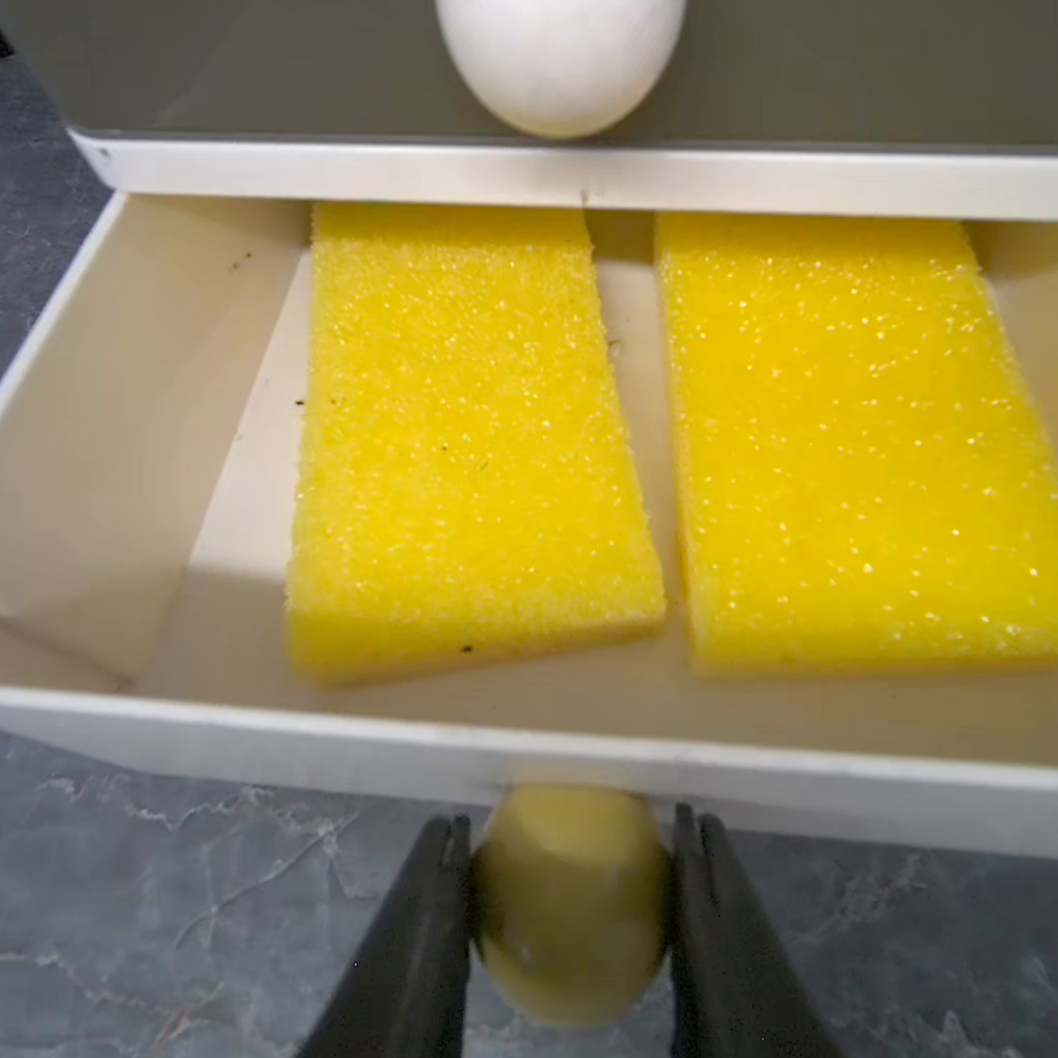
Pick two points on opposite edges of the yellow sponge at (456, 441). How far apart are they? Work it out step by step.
Actual span ~ 6.5 cm
Opposite edges: (300, 441), (630, 441)
Span in the image = 630 - 300 = 330 px
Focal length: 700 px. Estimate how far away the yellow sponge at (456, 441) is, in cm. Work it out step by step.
Depth = focal length * actual span / span in the image = 700 * 6.5 / 330 = 13.8 cm
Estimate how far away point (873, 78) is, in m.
0.099
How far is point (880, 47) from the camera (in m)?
0.096
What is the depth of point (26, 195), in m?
0.360
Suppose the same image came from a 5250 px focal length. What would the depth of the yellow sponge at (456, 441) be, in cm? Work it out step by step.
Depth = focal length * actual span / span in the image = 5250 * 6.5 / 330 = 103.4 cm
